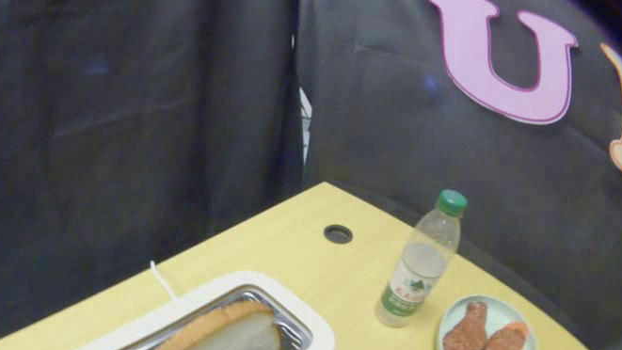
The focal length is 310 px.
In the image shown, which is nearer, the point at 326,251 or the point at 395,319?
the point at 395,319

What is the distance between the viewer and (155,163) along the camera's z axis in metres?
0.578

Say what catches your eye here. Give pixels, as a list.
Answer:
- water bottle (419, 263)

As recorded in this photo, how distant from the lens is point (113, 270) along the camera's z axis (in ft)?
1.809

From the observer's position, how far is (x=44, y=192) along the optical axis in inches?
16.30

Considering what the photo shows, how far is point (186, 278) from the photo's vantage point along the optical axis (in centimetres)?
41.5

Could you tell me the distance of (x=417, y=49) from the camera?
57.1 centimetres

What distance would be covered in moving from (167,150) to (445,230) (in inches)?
21.11

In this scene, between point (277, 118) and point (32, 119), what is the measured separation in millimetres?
544

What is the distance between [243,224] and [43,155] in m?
0.417

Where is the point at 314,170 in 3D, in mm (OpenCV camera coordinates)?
(11, -14, 841)

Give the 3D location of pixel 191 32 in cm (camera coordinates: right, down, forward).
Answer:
(-21.6, -36.0, 55.1)

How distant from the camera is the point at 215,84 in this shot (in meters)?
0.641

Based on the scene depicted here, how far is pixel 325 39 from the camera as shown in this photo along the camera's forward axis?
27.05 inches

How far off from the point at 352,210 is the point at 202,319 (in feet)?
1.775

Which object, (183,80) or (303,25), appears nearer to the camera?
(183,80)

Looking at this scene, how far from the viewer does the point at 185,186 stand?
64.4cm

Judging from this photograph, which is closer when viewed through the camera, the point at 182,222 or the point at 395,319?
the point at 395,319
